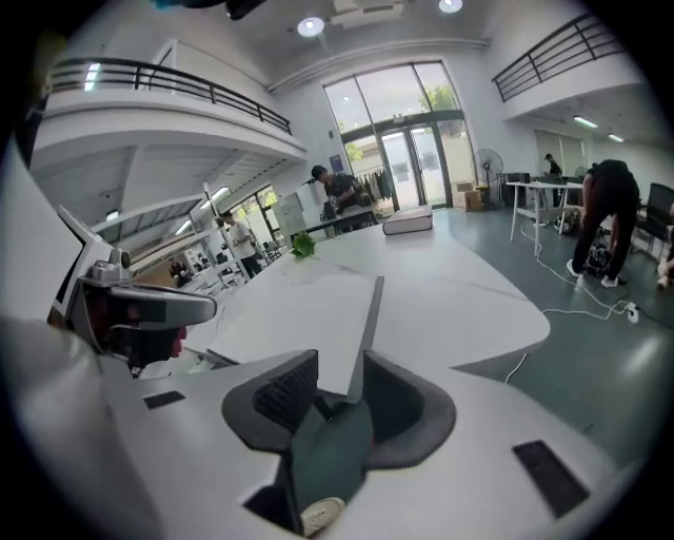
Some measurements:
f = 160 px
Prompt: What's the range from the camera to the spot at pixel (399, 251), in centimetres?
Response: 38.1 centimetres

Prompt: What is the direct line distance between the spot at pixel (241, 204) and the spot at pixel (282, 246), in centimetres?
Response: 215.4 centimetres

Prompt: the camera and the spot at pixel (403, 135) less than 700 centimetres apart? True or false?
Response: true

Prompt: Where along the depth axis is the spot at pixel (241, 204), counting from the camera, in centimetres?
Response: 479.9 centimetres

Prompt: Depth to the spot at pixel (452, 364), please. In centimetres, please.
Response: 11.6 centimetres

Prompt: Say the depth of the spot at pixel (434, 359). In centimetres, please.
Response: 12.8 centimetres

